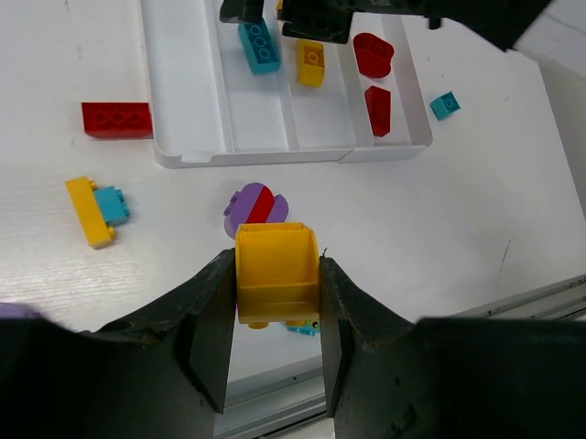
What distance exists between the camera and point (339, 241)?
1.495 ft

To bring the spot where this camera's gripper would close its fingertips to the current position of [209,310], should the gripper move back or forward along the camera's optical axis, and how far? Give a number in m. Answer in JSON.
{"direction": "back", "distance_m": 0.055}

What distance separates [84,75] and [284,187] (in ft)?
0.81

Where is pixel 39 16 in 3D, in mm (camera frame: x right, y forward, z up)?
(-266, 374, 217)

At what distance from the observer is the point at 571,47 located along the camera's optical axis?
21.0 cm

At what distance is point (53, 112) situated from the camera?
0.36 meters

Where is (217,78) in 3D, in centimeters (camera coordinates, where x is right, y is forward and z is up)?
(-9.0, 42.8, 17.3)

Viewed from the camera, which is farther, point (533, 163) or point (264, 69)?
point (533, 163)

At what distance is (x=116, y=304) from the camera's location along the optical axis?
0.35m

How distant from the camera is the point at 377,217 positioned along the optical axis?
485 mm

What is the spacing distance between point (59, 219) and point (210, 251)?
14.8cm

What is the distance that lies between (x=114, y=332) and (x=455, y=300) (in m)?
0.52

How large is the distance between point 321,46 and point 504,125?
36.9 centimetres

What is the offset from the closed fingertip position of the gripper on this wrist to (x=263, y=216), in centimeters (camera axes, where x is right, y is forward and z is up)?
(-2.6, 24.1, 2.4)

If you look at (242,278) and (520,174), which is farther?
(520,174)

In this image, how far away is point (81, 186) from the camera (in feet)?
1.08

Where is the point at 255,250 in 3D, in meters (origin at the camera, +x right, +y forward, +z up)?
(-0.015, 0.138, -0.010)

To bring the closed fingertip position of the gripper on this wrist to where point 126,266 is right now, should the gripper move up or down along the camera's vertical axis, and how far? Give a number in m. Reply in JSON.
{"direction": "down", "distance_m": 0.027}

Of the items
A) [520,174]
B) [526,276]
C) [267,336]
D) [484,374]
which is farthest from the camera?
[520,174]

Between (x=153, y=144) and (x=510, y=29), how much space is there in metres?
0.34

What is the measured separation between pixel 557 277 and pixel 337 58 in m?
0.51

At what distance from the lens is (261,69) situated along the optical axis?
0.44 metres

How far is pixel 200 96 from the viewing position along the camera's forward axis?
1.378 feet

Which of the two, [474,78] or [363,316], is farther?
[474,78]

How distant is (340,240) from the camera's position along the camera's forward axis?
456 mm

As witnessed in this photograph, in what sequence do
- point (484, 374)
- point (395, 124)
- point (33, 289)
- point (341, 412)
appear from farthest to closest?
point (395, 124) > point (33, 289) > point (341, 412) > point (484, 374)

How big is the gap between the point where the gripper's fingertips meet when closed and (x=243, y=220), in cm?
23.7
